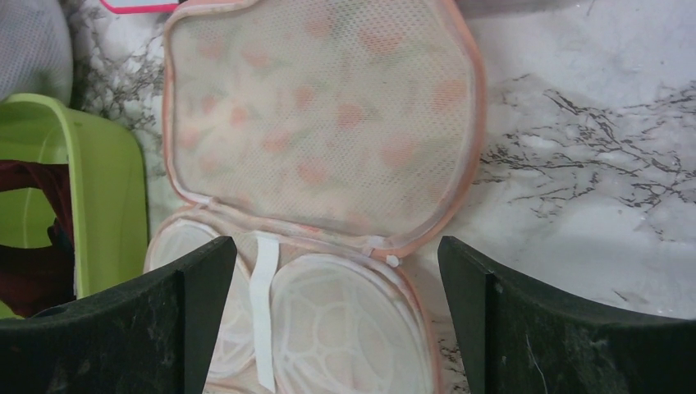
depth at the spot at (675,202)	16.8 centimeters
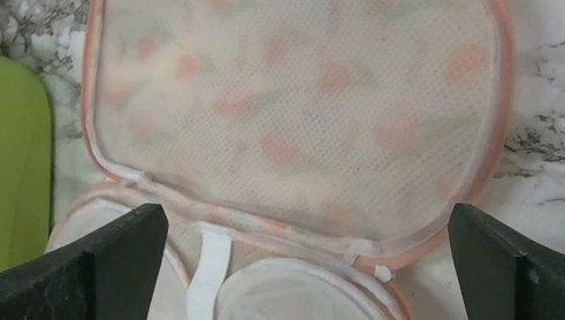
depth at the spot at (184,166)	34.3 centimeters
